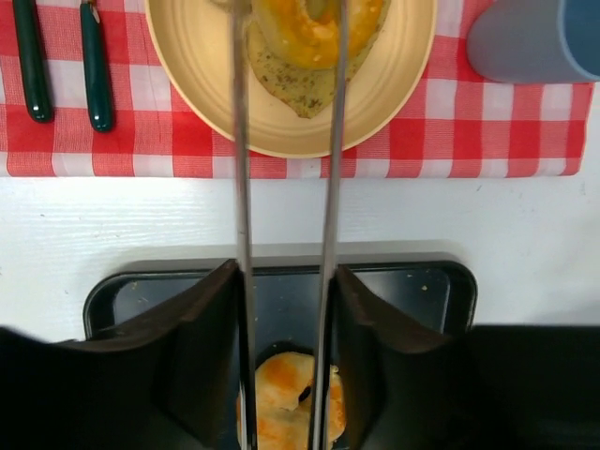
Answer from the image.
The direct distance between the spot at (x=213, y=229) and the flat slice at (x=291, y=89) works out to 12.7 cm.
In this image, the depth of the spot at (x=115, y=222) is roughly 28.8 cm.
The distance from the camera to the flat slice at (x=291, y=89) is 25.2 cm.
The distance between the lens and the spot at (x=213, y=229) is 30.3 cm.
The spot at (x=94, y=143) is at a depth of 26.1 cm.
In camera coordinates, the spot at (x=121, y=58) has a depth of 25.3 cm.
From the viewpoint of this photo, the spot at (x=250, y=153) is 27.9 cm away.
